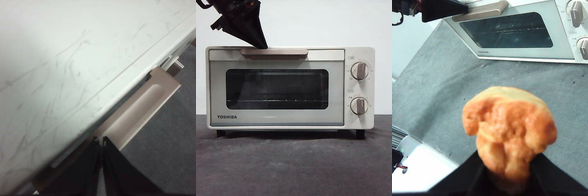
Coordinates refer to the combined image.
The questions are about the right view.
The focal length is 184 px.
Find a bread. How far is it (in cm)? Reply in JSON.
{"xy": [509, 130], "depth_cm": 8.1}
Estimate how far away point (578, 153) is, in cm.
31.2
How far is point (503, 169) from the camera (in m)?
0.080
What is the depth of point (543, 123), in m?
0.080
